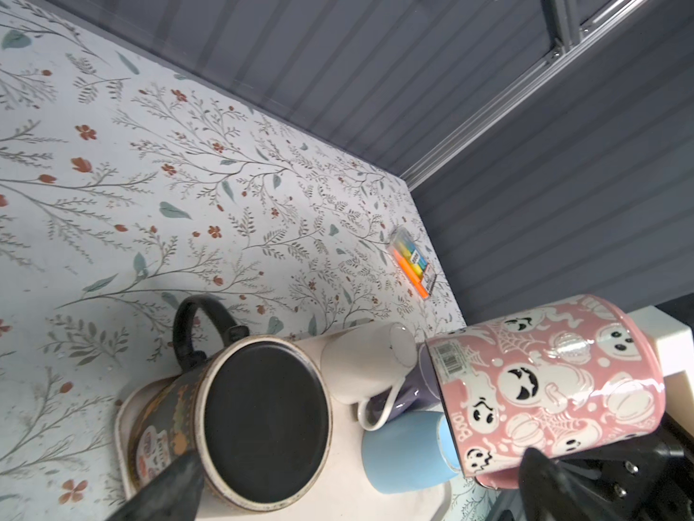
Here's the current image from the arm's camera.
Question: A horizontal scan of the image sees the handle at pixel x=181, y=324 before the purple mug at pixel x=418, y=394. At which edge, right or left, does the scan finish?
Answer: right

Question: A person stands across from the camera looking straight at it. To that person, is the pink mug at pixel x=551, y=378 on the right or left side of the handle?
Answer: left

Question: In a mirror-image copy of the picture, is the purple mug at pixel x=418, y=394 farther left than the pink mug at pixel x=551, y=378?
Answer: no

Question: If a radar at the camera scanned the scene, which of the purple mug at pixel x=418, y=394 or the pink mug at pixel x=551, y=378 would give the longer echo delay?
Answer: the purple mug

